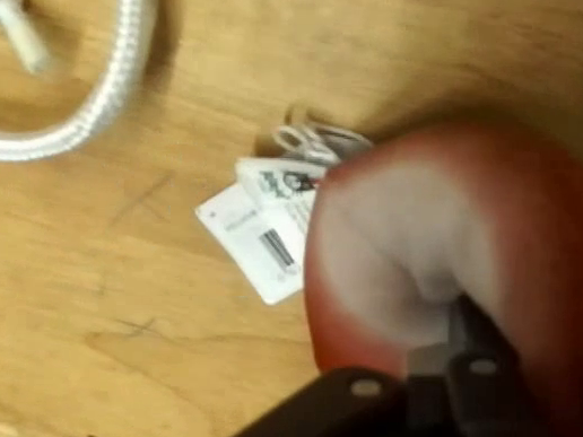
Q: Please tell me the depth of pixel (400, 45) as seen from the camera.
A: 18.0 centimeters.
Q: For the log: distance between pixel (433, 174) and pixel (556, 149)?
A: Close to 2.6 centimeters.
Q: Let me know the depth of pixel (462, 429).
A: About 10.2 centimeters.
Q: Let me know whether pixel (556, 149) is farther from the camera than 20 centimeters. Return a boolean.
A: false
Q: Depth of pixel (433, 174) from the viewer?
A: Around 15.4 centimeters.
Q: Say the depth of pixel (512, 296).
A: That's 13.4 centimeters.
